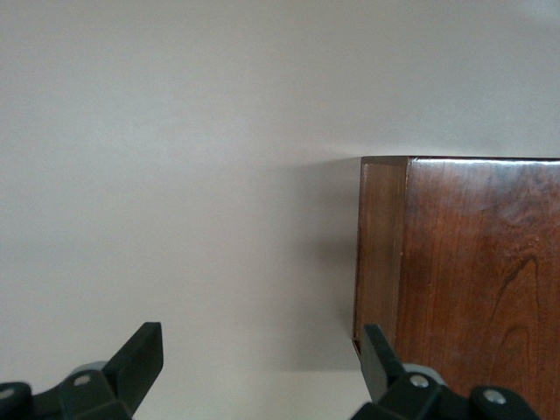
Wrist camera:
From where this photo was taken, how far away is the point at <318, 164>?
23.3 inches
Depth reading at the point at <245, 38>?
22.0 inches
please estimate depth for the point at <300, 63>
22.3 inches
